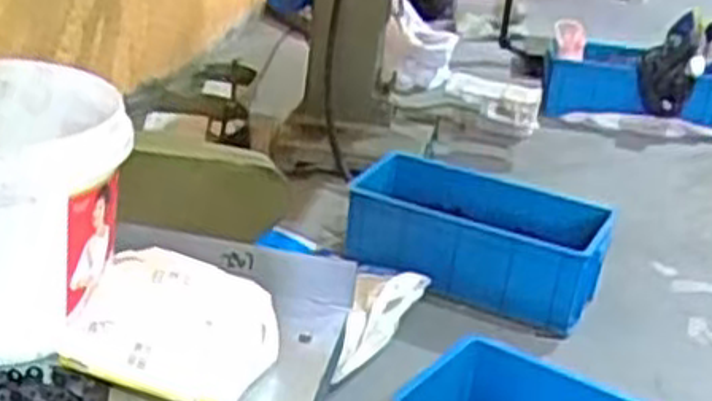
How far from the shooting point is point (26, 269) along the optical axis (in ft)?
2.131

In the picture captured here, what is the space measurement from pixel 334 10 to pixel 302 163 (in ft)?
1.387

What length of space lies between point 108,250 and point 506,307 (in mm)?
1896

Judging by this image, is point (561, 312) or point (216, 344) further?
point (561, 312)

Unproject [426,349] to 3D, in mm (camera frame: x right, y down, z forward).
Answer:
(155, 327, 2322)

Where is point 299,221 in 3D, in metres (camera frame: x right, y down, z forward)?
(-0.146, 0.055, 2.708)

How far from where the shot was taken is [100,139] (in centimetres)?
65.7

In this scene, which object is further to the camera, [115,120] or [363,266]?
[363,266]

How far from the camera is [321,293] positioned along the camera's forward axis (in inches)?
31.32

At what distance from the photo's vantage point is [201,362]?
64.6 cm

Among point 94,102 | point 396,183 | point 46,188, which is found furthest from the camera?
point 396,183

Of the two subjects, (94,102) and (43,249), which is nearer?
(43,249)

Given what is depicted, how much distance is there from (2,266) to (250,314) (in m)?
0.159

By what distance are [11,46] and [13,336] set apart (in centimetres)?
199.0

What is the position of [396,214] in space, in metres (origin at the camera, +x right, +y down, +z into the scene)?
(0.097, 0.033, 2.566)

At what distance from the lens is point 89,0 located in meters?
2.850

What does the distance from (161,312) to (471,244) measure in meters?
1.950

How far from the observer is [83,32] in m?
2.791

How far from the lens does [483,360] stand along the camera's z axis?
1.913 meters

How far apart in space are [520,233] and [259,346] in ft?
6.432

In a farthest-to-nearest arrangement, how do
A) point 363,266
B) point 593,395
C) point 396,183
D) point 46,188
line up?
point 396,183 > point 363,266 > point 593,395 > point 46,188

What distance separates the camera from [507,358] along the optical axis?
193.9 cm

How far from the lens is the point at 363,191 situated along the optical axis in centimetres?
259.4
